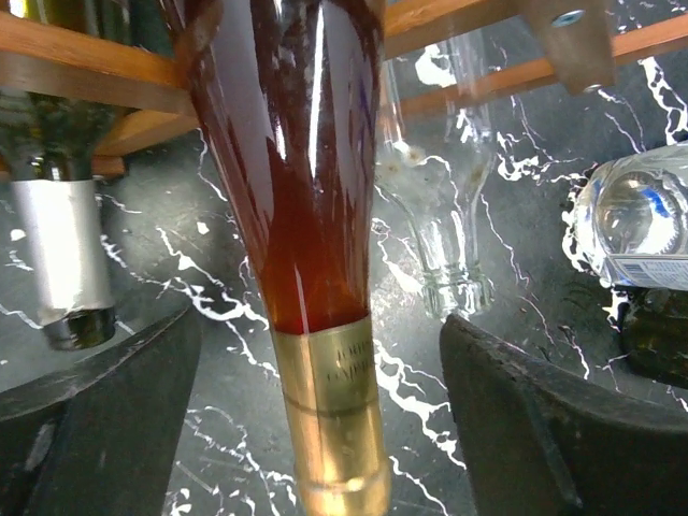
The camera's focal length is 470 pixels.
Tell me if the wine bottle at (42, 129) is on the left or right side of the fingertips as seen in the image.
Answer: Left.
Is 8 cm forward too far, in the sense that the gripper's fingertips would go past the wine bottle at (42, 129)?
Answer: Yep.
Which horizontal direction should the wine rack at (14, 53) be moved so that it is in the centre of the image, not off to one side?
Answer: Right.
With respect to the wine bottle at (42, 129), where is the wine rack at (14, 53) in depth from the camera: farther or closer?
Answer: Closer.
